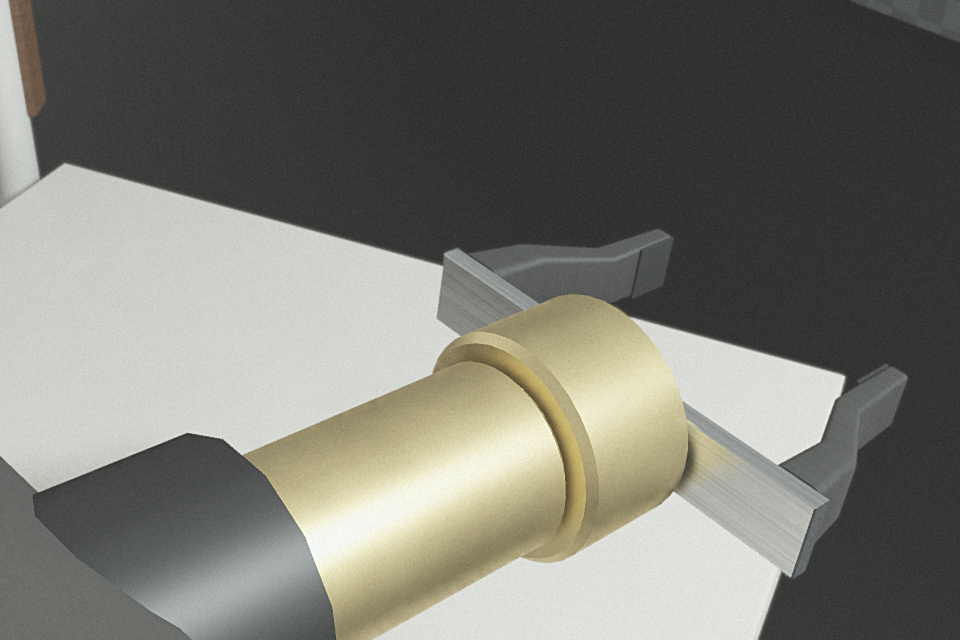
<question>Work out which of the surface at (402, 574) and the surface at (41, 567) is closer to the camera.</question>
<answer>surface at (41, 567)</answer>
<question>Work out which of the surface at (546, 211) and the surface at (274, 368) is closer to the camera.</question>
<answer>surface at (274, 368)</answer>
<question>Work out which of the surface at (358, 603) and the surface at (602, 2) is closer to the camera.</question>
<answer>surface at (358, 603)</answer>
